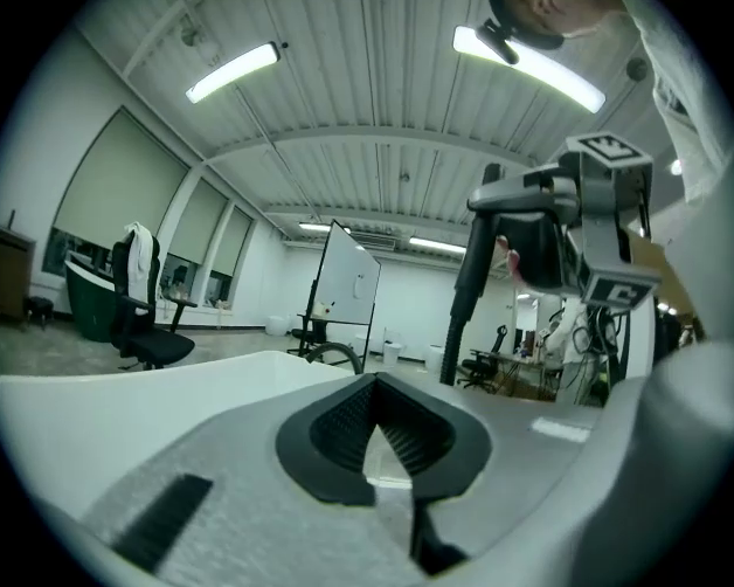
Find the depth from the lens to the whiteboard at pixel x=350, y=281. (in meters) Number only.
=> 1.82
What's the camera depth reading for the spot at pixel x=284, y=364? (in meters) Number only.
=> 1.07
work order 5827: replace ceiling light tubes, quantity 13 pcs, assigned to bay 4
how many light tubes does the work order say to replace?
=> 13 pcs
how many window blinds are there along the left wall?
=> three
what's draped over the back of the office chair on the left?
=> a white cloth or piece of clothing is draped over the chair's back.
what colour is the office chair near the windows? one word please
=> black
